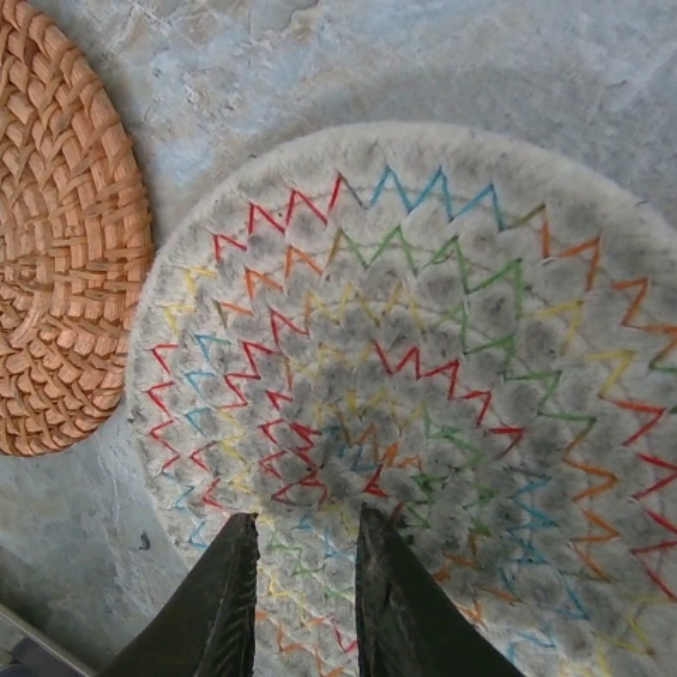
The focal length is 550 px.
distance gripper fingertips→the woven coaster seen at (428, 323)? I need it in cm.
4.3 cm.

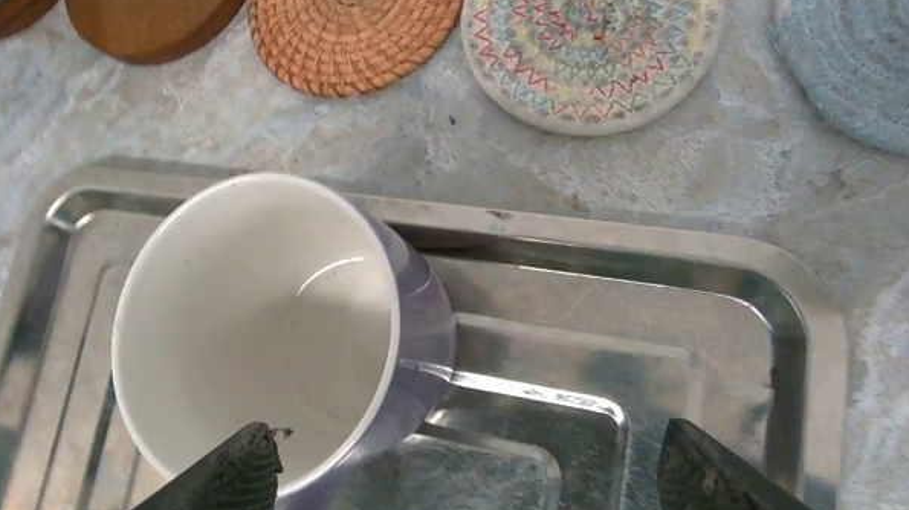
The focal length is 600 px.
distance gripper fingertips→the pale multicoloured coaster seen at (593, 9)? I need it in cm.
20.1 cm.

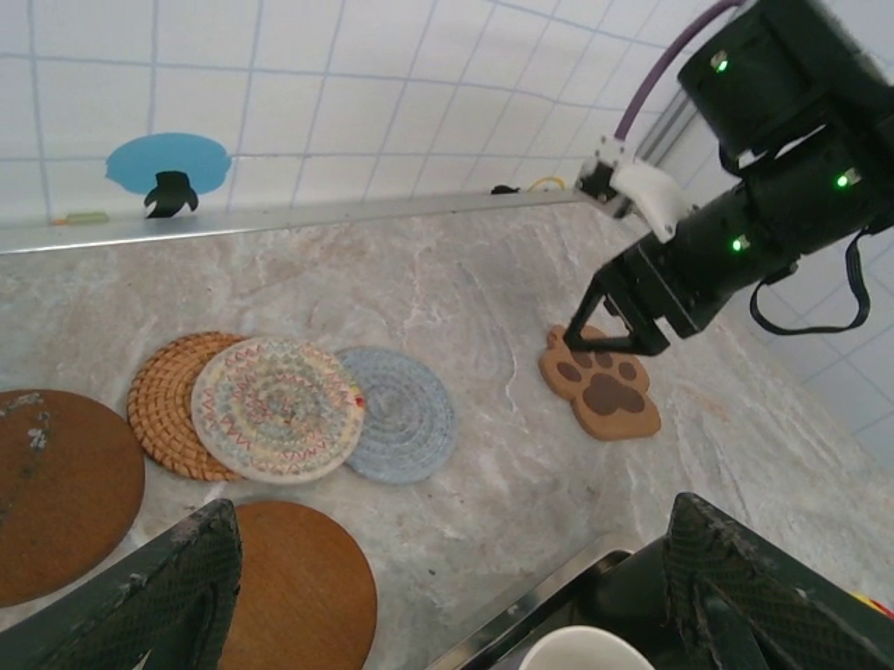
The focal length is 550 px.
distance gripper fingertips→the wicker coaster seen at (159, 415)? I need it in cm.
27.8 cm.

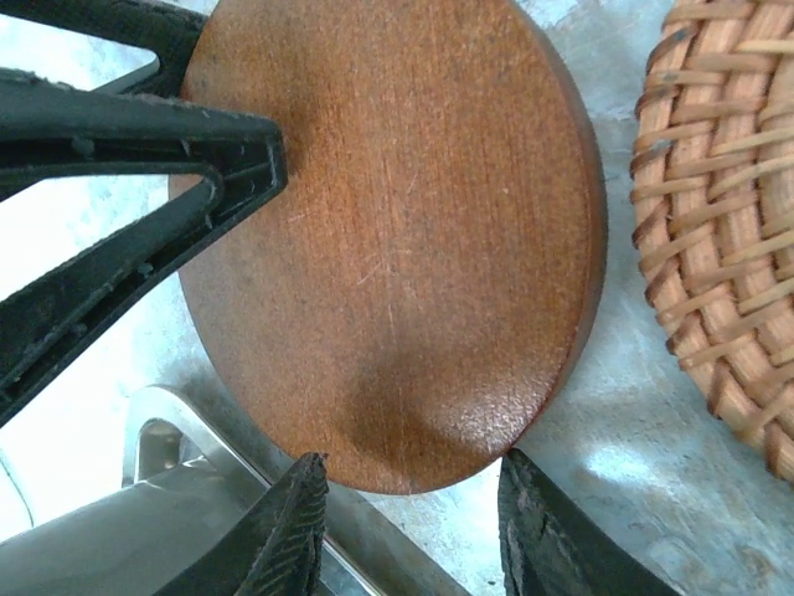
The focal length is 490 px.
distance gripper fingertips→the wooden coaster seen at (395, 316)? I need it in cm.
3.2 cm.

